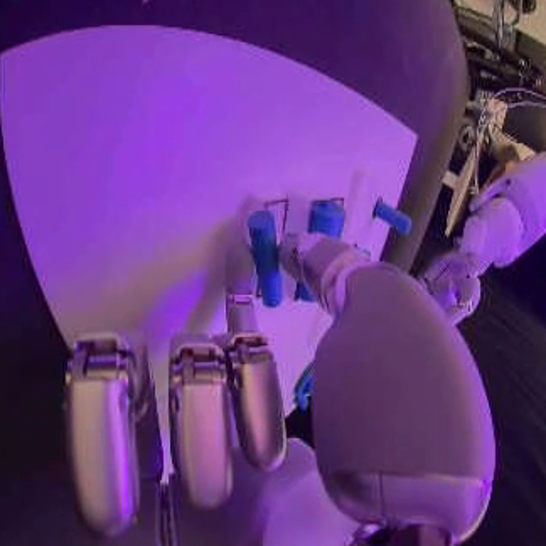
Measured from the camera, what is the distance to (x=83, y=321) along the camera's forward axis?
0.087m

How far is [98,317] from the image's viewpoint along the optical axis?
9.3 centimetres

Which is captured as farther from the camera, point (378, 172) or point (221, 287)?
point (378, 172)

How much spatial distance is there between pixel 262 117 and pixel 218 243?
0.063 m

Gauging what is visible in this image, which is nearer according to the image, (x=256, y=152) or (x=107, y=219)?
(x=107, y=219)

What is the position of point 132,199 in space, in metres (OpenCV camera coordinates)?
(-0.062, -0.027, 0.089)

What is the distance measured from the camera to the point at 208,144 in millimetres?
104

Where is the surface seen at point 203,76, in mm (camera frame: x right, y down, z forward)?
(-32, -73, 89)

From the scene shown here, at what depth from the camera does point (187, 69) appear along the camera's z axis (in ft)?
0.273

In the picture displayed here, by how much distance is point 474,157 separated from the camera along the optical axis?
1.125 m

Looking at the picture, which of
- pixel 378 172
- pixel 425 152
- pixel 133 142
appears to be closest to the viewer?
pixel 133 142

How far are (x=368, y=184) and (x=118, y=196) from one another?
0.222 meters

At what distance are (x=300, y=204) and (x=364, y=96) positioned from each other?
10.8cm

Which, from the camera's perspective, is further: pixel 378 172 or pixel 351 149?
pixel 378 172

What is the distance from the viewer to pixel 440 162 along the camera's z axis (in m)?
0.439

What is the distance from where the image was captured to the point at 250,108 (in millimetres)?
111

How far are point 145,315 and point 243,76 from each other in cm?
11.2

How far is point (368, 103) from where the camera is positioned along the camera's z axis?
0.174 m

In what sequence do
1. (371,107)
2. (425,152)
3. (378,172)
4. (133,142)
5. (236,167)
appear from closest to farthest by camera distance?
(133,142) → (236,167) → (371,107) → (378,172) → (425,152)

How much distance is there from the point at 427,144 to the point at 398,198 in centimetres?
12.5

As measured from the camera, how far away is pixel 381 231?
11.85 inches

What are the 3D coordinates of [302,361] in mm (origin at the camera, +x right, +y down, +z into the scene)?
(40, 96, 297)

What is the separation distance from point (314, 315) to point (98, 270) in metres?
0.220
